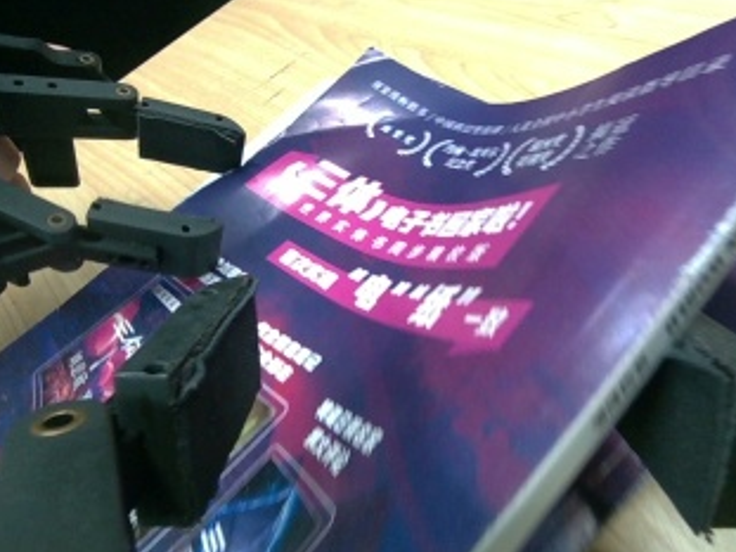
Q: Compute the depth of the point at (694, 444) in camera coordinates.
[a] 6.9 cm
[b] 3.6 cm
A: a
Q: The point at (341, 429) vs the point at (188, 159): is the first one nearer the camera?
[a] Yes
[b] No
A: a
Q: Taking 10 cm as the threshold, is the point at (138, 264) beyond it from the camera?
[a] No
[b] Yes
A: b
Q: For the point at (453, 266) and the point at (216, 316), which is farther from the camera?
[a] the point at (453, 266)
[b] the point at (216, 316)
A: a
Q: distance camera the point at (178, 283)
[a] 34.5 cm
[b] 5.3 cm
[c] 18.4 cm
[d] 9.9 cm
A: c
